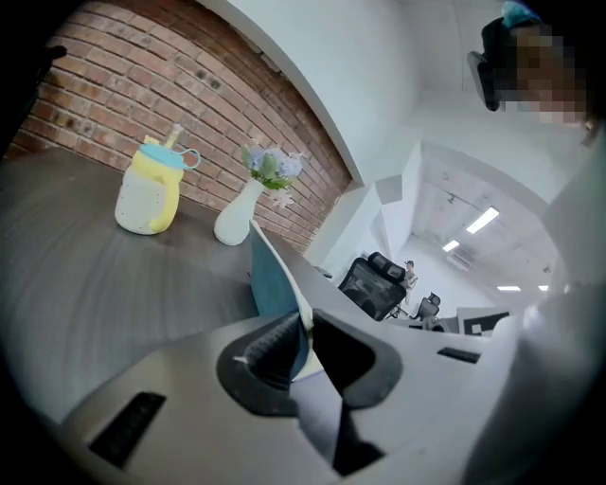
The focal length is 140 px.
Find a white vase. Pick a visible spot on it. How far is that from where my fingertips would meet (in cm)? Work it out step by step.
Where the fingertips would meet: at (314, 307), depth ≈ 11.0 cm
White vase: at (232, 224), depth ≈ 37.9 cm
Ahead = object depth - fingertip depth = 37.9 - 11.0 = 26.9 cm
Right of the fingertips ≈ -21.4 cm
Down from the fingertips ≈ -10.2 cm
Distance = √(ahead² + right² + down²) = √(26.9² + (-21.4)² + (-10.2)²) = 35.9 cm
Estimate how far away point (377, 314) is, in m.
0.995
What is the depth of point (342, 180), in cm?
108.1
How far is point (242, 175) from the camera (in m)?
0.604
